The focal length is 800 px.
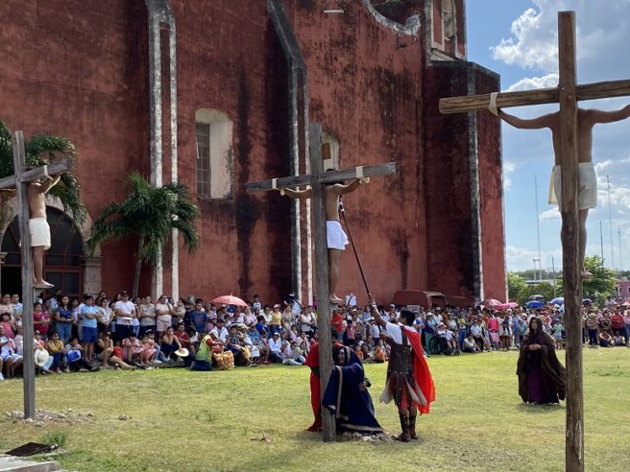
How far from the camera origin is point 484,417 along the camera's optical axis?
10009mm

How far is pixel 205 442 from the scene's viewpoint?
791cm

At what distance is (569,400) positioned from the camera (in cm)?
548

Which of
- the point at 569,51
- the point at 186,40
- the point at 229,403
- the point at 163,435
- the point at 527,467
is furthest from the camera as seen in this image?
the point at 186,40

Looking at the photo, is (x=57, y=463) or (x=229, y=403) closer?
(x=57, y=463)

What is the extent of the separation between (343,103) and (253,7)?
4993 mm

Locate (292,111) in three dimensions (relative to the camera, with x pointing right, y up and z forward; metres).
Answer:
(-0.67, 3.70, 23.73)

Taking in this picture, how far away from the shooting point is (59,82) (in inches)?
735

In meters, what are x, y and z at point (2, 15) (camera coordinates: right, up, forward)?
(-6.95, 4.90, 17.70)

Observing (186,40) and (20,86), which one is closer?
(20,86)

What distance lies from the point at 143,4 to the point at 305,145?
21.6ft

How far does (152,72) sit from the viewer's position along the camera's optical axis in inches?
779

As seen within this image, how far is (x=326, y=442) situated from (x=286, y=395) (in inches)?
153

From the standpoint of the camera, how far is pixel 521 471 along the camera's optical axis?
689 centimetres

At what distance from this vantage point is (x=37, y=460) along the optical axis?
22.0 feet

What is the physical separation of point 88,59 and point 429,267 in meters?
16.4

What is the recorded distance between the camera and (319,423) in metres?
8.84

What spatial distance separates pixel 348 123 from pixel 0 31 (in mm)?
12593

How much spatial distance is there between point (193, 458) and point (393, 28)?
82.2 ft

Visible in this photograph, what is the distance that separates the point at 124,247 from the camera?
19.8 metres

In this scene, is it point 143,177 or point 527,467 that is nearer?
point 527,467

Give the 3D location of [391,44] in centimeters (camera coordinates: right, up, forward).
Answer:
(283, 711, 2963)

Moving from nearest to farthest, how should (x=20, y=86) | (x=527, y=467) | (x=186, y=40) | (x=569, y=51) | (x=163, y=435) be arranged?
1. (x=569, y=51)
2. (x=527, y=467)
3. (x=163, y=435)
4. (x=20, y=86)
5. (x=186, y=40)
